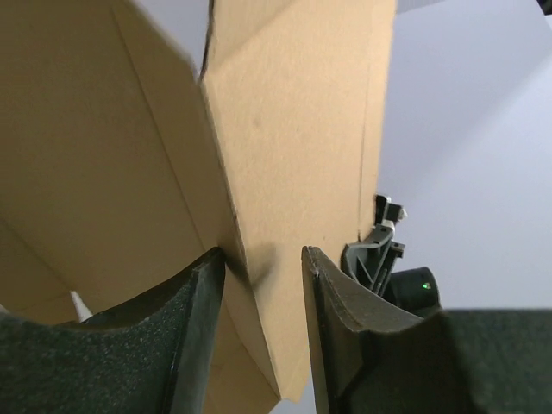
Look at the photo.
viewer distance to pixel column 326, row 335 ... 8 cm.
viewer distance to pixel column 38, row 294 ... 35 cm.
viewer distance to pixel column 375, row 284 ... 38 cm.
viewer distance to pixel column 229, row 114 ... 11 cm.
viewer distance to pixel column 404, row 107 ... 77 cm.
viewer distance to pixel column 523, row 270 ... 73 cm.
